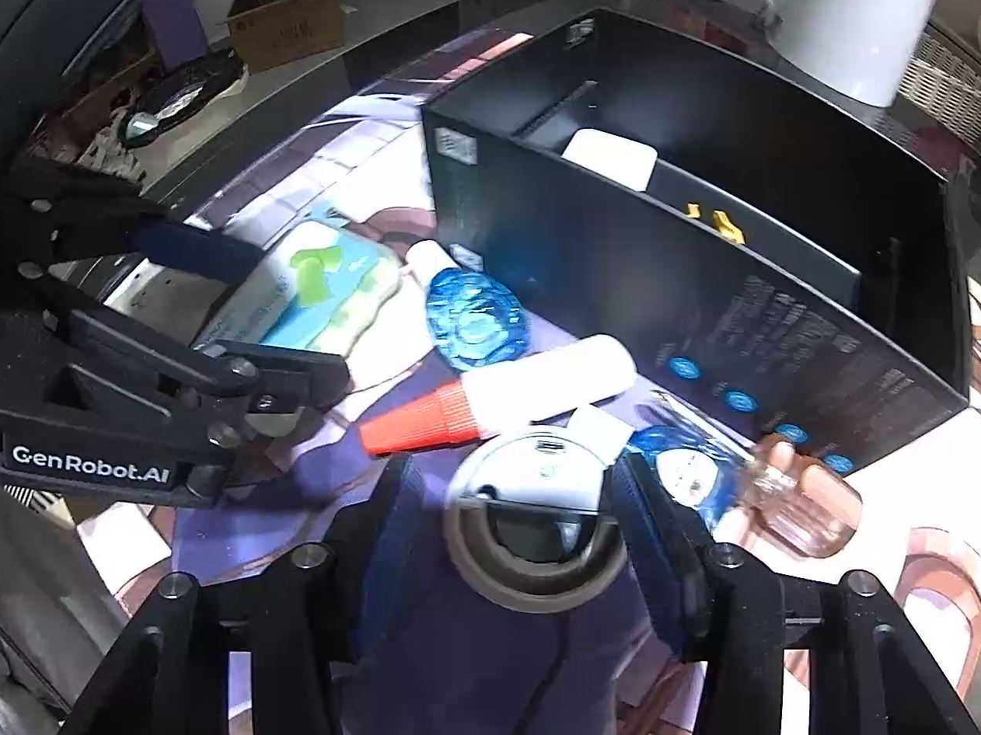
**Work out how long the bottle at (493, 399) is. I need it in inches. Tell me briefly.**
It's about 3.5 in long.

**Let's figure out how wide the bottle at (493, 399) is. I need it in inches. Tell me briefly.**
It measures about 0.8 in.

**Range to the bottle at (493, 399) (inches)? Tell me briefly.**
Somewhere near 5.6 in.

